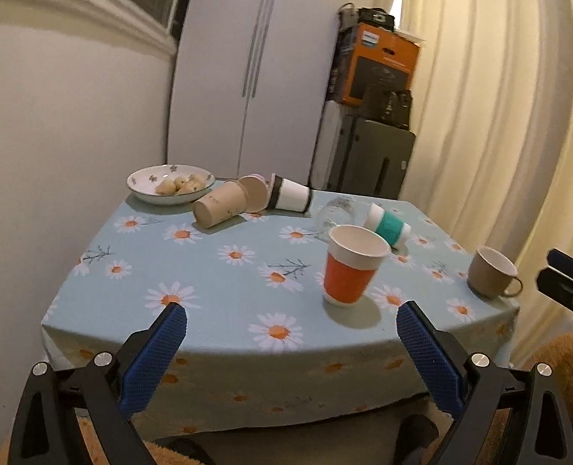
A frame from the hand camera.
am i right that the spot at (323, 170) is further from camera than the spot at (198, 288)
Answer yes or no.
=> Yes
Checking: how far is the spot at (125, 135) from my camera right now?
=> 93 cm
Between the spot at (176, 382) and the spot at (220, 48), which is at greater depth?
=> The spot at (220, 48)
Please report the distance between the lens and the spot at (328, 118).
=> 162 cm
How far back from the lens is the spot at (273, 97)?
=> 155 cm
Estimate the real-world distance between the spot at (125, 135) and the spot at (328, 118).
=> 124 cm
